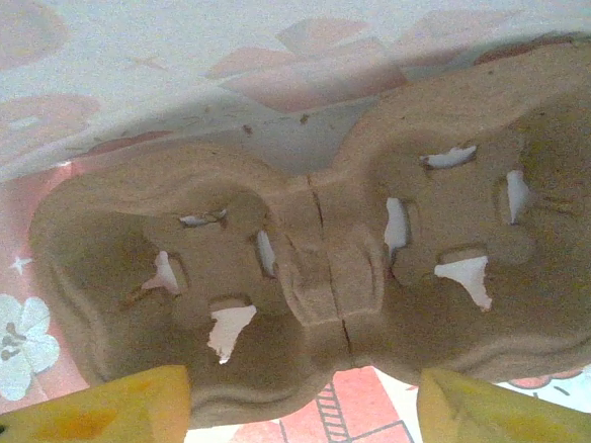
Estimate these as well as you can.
Which way to the brown pulp cup carrier at (534, 333) from the tool tip, left or right?

right

What's the along-axis gap between the gripper tips and the brown pulp cup carrier at (534, 333)?

approx. 0.04 m

